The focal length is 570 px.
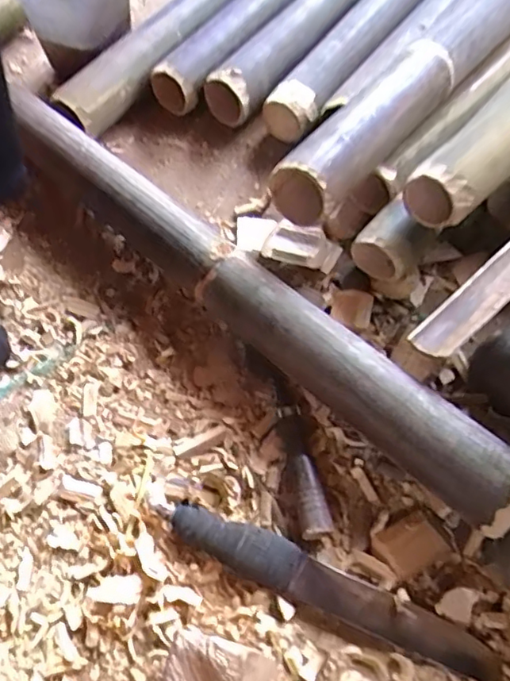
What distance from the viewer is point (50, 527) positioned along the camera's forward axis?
0.459 meters

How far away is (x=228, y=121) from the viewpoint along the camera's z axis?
67.5 centimetres

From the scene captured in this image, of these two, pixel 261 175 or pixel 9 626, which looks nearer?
pixel 9 626

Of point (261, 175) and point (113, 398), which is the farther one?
point (261, 175)

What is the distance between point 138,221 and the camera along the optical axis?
20.99 inches

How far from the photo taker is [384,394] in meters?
0.437

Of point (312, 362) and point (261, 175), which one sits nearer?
point (312, 362)

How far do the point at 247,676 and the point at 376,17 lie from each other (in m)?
0.671

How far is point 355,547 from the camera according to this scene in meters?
0.454

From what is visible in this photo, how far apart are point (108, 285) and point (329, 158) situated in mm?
252

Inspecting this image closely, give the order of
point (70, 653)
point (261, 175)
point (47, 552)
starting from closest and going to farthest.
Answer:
1. point (70, 653)
2. point (47, 552)
3. point (261, 175)

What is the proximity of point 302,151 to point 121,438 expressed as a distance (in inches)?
11.49

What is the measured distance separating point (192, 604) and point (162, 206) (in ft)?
1.140

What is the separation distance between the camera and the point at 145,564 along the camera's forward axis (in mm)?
429

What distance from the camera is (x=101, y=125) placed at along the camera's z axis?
67.5cm

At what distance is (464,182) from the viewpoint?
465 millimetres

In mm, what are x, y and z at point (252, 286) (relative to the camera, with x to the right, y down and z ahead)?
(-3, -45, 486)

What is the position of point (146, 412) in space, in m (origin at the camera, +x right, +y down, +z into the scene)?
(-0.100, 0.066, 0.509)

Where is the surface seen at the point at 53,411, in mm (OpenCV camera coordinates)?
(-185, 65, 504)

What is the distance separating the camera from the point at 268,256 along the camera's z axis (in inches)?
22.64

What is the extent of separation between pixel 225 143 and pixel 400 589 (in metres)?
0.506

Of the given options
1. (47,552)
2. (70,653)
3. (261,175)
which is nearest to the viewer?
(70,653)

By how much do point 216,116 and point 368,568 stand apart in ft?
1.712
